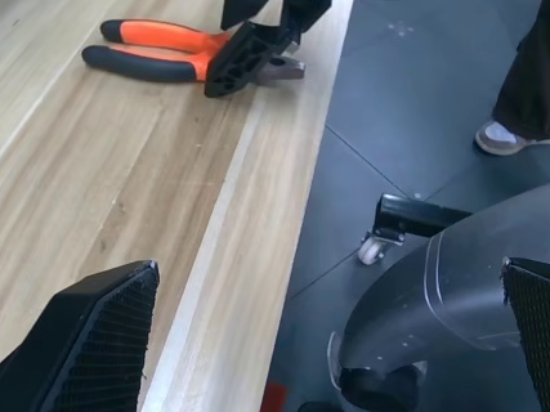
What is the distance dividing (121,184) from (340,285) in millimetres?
768

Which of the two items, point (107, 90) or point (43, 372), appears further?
point (107, 90)

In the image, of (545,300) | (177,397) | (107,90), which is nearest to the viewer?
(545,300)

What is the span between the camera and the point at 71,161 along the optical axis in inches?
12.47

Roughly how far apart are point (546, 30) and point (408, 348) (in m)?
0.902

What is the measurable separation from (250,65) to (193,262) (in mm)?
138

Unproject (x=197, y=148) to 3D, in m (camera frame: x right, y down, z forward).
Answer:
(-0.050, -0.037, 0.333)

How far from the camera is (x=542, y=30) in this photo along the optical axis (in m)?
1.062

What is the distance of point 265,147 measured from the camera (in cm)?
33.9

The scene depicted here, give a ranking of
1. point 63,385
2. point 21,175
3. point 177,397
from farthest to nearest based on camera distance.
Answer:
point 21,175 > point 177,397 > point 63,385

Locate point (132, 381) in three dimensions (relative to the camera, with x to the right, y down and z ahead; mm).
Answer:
(-24, 30, 87)

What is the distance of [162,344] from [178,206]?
0.086m

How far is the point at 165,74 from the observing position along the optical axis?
36.0 centimetres

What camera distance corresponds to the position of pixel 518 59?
1165 mm

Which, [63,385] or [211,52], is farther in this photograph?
[211,52]

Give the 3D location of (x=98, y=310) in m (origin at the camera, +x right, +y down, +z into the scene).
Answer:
(-0.026, 0.015, 0.075)

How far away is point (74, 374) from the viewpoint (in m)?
0.065

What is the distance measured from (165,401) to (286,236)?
0.113 metres

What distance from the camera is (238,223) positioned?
30.1 centimetres

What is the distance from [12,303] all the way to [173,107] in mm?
163

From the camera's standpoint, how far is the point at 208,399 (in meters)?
0.239

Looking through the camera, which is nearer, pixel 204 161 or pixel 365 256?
pixel 204 161

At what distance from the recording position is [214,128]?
346mm
